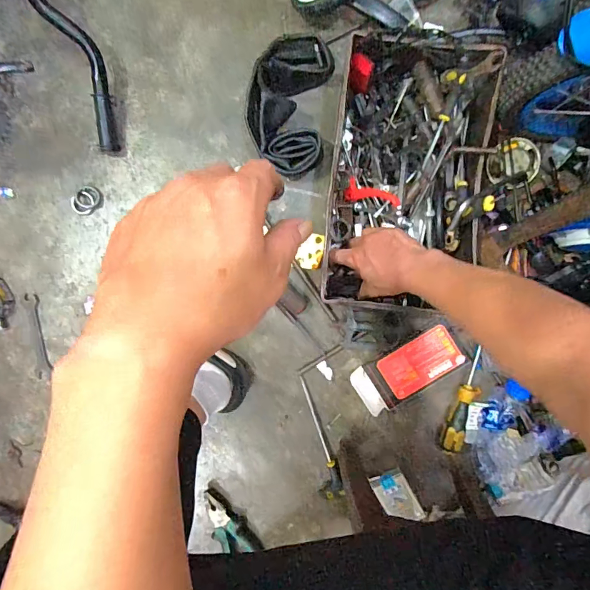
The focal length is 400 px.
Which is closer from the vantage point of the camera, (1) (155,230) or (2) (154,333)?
(2) (154,333)

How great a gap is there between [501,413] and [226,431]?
43.3 centimetres

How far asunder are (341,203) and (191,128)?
0.880 feet

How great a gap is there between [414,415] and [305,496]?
0.23m

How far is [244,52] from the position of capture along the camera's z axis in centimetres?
63.6

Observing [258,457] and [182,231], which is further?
[258,457]

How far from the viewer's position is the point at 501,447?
61.1cm

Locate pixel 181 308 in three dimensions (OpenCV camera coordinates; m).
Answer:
(-0.046, 0.005, 0.164)

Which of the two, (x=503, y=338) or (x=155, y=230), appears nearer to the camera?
(x=155, y=230)

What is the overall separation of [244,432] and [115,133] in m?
0.53

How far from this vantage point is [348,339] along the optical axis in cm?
64.0

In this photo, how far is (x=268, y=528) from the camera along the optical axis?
0.69 metres

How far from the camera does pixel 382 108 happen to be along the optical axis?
23.48 inches

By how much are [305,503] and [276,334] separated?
29.4 centimetres

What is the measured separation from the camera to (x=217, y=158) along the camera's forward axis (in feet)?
2.15

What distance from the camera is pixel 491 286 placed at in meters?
0.35

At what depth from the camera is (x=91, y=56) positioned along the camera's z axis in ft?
1.92

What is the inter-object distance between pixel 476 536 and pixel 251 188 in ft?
1.44

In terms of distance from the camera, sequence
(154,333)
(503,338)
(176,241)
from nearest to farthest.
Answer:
(154,333) → (176,241) → (503,338)

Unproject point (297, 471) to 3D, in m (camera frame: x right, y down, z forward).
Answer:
(0.004, 0.299, 0.684)

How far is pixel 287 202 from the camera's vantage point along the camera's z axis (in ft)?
2.15

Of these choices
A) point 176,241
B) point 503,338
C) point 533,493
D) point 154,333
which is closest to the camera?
point 154,333

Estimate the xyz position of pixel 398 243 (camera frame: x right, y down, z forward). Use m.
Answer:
(0.130, -0.065, 0.509)
